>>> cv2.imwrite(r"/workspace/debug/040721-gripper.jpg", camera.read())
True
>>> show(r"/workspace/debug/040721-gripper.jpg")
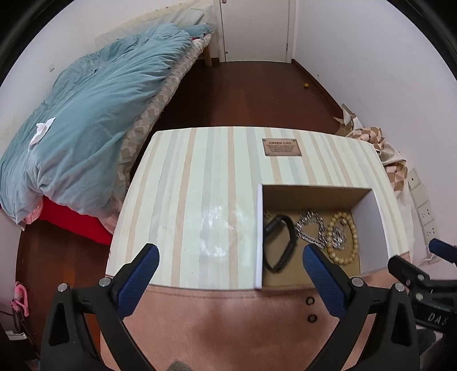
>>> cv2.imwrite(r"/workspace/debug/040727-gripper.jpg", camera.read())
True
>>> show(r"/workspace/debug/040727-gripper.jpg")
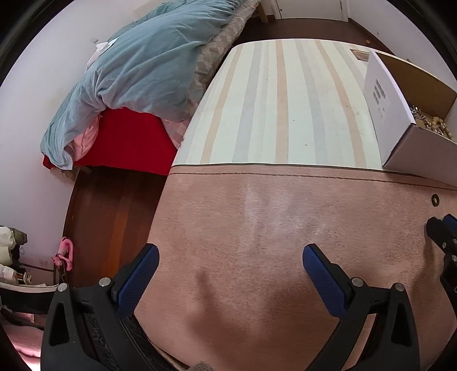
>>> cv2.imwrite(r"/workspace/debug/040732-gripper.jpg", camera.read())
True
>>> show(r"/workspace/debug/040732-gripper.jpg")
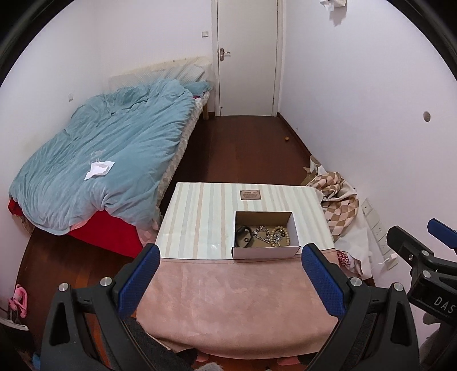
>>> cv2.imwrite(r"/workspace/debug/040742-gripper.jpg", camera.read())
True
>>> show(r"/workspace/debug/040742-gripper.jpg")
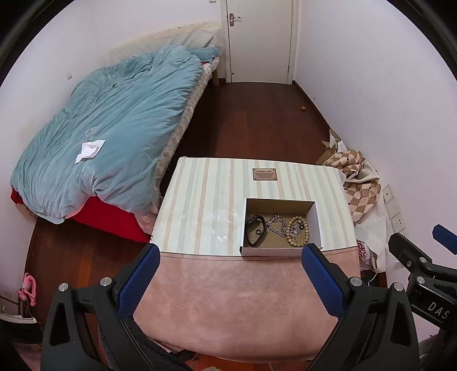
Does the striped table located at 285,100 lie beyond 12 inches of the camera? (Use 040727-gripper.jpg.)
no

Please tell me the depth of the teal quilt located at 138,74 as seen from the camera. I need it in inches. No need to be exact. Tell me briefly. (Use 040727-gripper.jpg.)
Looks like 9 inches.

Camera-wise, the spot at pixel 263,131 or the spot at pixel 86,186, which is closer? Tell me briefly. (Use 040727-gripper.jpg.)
That would be the spot at pixel 263,131.

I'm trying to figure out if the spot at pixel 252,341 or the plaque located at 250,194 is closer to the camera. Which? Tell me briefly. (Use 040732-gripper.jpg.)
It looks like the spot at pixel 252,341 is nearer.

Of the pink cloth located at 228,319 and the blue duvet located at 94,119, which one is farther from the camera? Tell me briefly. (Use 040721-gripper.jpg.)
The blue duvet is further away.

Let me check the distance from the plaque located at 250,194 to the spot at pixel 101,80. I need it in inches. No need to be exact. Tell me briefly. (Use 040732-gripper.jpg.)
Looks like 110 inches.

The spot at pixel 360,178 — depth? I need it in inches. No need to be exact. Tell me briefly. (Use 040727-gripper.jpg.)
The spot at pixel 360,178 sits about 5 inches away.

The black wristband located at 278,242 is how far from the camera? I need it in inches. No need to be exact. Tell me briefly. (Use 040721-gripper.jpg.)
9 inches, roughly.

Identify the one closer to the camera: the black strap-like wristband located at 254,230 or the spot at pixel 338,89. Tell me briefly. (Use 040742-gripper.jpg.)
The black strap-like wristband located at 254,230.

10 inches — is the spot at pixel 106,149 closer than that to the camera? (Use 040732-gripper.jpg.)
no

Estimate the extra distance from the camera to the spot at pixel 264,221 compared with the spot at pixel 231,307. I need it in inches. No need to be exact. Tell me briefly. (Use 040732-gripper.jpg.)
My estimate is 7 inches.

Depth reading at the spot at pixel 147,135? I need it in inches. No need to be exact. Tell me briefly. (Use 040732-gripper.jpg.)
30 inches.

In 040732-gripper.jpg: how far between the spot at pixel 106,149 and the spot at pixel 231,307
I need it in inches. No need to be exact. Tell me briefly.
Looks like 35 inches.

